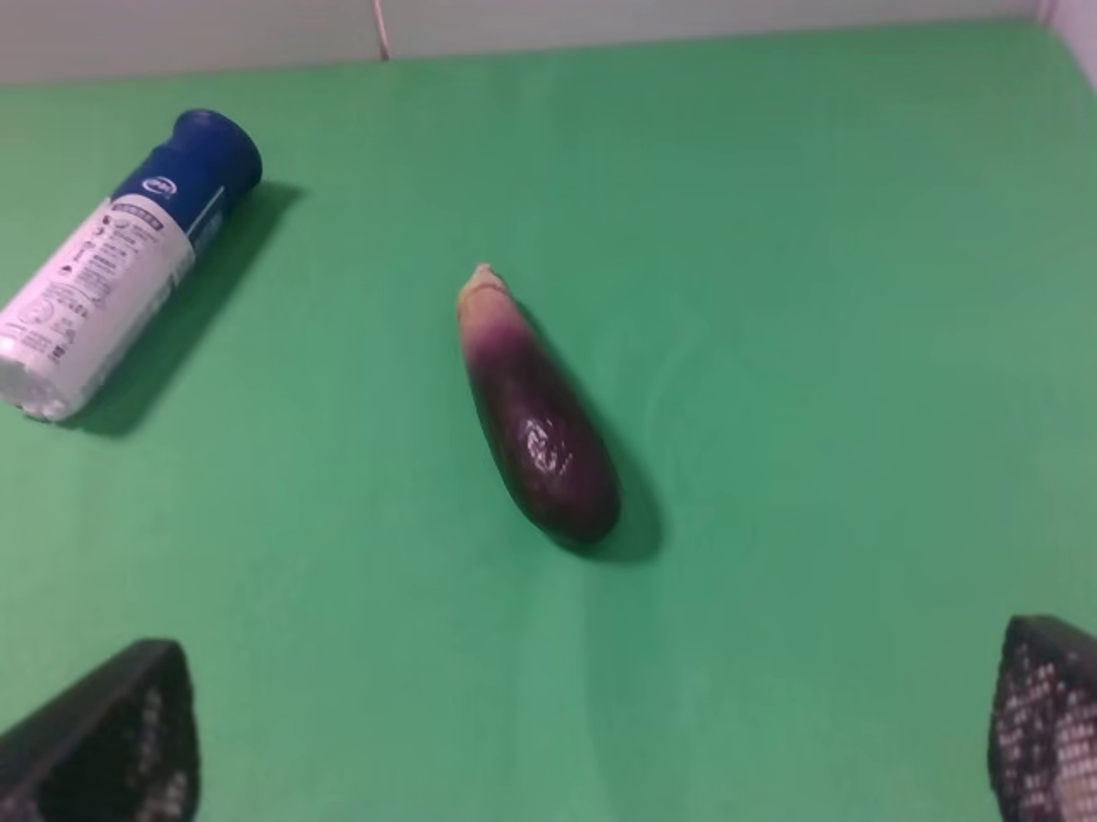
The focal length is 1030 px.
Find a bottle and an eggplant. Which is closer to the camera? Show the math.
Bottle: at (122, 259), depth ≈ 46.0 cm
Eggplant: at (537, 411), depth ≈ 40.1 cm
Comparison: 40.1 < 46.0
Answer: eggplant
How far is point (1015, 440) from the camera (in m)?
0.43
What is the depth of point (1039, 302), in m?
0.48
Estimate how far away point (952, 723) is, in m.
0.35
